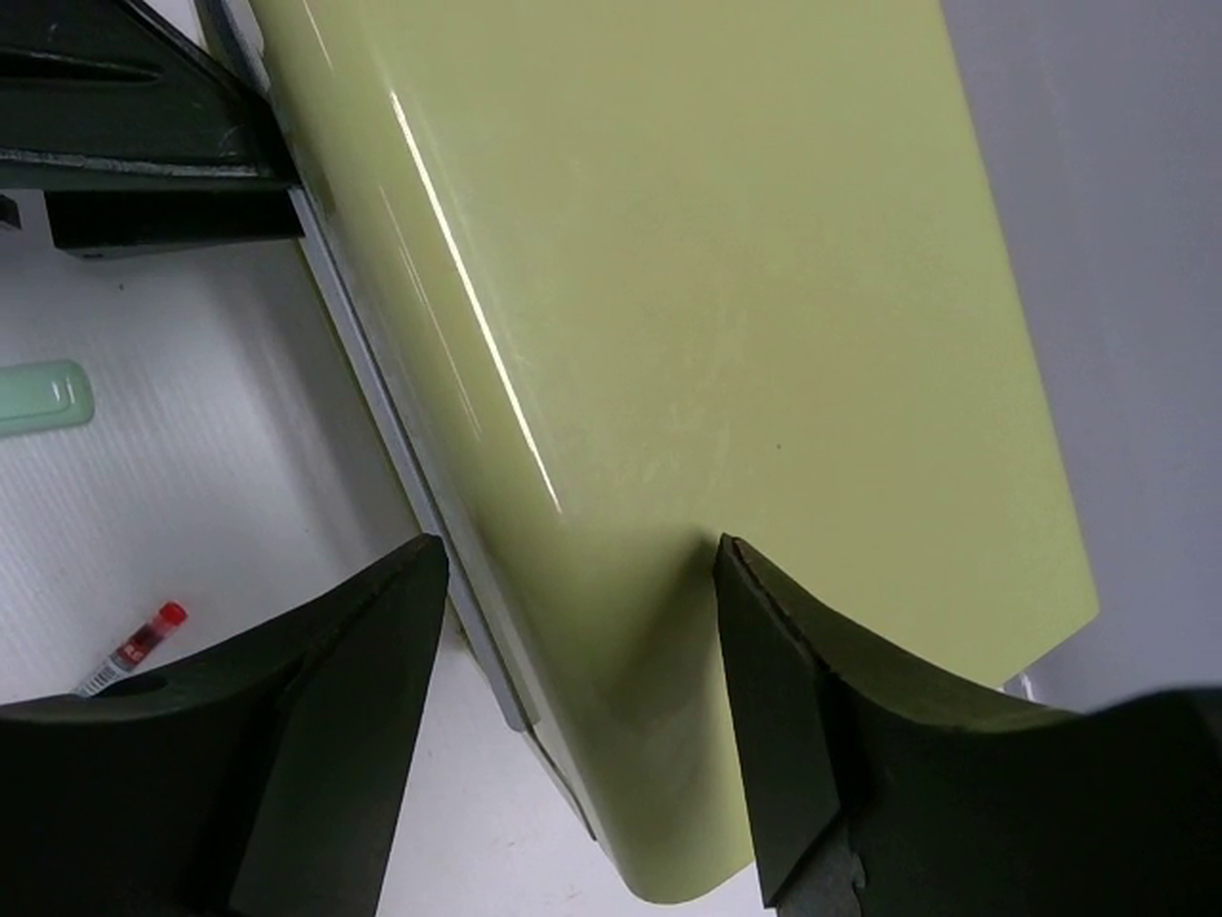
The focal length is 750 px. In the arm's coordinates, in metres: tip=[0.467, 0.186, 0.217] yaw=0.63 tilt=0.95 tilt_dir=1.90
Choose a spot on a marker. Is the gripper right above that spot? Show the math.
Marker: at (159, 631)
Going straight down, the gripper lands at: (579, 553)
Offset right in the picture ≈ -0.105 m
Offset up in the picture ≈ -0.050 m
Picture right, in the arm's axes = (cos(yaw), sin(yaw)) = (cos(0.63), sin(0.63)) = (0.808, 0.589)
Picture up, in the arm's axes = (-sin(yaw), cos(yaw)) = (-0.589, 0.808)
Move = offset right × picture right + offset up × picture up = -0.105 × (0.808, 0.589) + (-0.050) × (-0.589, 0.808) = (-0.055, -0.102) m
Target = tip + move = (0.467, 0.186) + (-0.055, -0.102) = (0.412, 0.084) m
Distance to move = √((-0.055)² + (-0.102)²) = 0.116 m
Lined up (within 0.02 m)? 0.116 ≥ 0.02, so no
